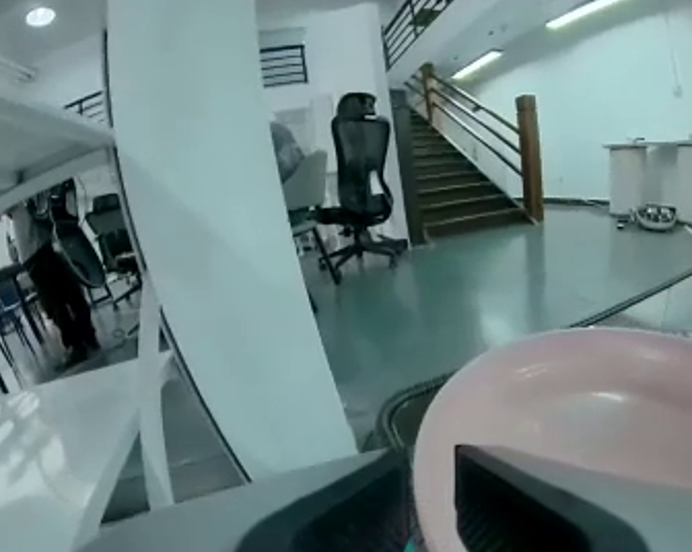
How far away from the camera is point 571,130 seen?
3134 mm

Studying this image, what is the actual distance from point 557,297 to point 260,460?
1292mm

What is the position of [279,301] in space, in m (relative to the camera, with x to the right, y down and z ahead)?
(-0.109, 0.041, 0.511)

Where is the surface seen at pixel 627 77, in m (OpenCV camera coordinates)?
(2.859, -2.283, 2.155)

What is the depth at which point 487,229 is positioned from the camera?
2664 mm

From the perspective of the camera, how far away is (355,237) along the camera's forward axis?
226.3 centimetres

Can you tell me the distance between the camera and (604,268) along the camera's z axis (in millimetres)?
1305

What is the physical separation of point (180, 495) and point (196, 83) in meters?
0.893

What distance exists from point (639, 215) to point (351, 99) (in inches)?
96.16

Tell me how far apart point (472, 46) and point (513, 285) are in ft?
13.548

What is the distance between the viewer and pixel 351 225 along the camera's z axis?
6.963 ft

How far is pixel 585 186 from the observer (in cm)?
315.8

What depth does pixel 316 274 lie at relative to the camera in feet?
7.564

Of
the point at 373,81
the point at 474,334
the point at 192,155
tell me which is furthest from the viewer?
the point at 373,81

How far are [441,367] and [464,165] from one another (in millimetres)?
3277

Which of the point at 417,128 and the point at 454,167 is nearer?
the point at 454,167

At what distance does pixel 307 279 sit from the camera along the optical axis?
2252 millimetres

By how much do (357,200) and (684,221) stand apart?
2.858 m

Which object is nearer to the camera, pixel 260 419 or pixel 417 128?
pixel 260 419

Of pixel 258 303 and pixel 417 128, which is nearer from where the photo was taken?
pixel 258 303

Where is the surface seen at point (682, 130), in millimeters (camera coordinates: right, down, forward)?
(3125, -1538, 1741)

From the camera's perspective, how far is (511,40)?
11.475ft

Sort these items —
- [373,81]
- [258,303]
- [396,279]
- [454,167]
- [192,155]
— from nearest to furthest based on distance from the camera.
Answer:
[192,155] → [258,303] → [396,279] → [373,81] → [454,167]
